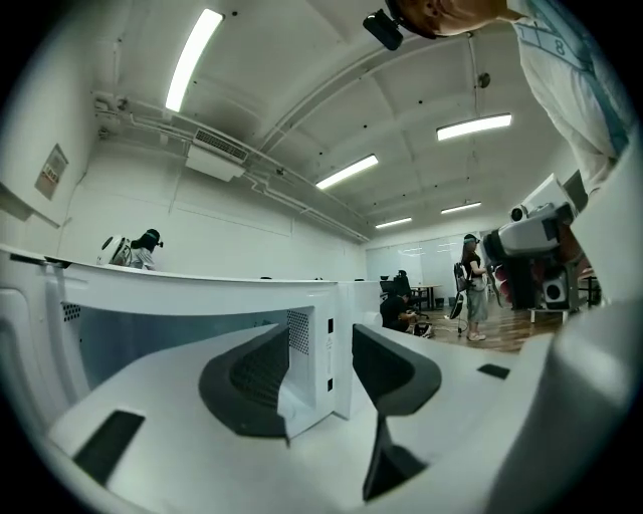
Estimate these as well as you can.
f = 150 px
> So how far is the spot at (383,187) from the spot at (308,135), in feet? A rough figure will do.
about 8 ft
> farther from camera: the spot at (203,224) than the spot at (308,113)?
yep
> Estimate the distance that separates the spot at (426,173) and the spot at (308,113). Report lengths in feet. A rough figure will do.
about 10 ft
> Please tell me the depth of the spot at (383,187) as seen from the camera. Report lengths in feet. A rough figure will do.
about 13 ft
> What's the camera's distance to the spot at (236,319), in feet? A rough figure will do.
about 1 ft
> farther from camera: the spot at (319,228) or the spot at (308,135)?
the spot at (319,228)
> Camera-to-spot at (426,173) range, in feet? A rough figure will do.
about 10 ft
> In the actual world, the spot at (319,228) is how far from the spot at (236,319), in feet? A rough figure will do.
about 14 ft
